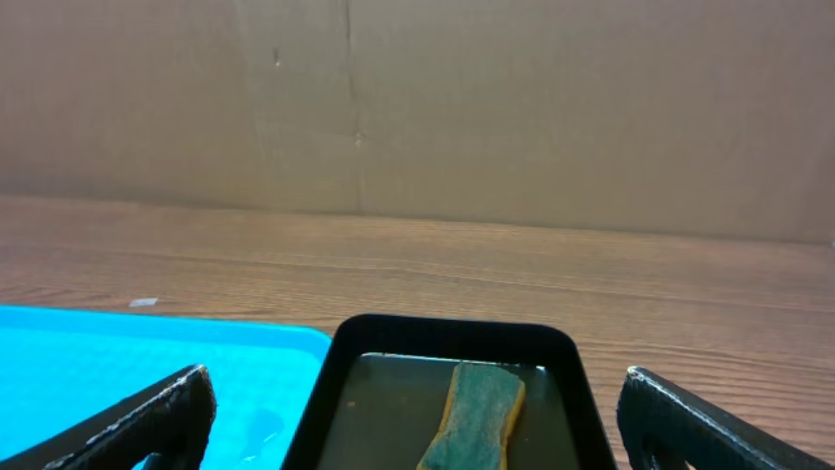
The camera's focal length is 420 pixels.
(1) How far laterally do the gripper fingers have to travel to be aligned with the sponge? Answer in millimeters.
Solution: 38 millimeters to the right, approximately.
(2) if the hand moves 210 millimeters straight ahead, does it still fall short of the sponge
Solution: No
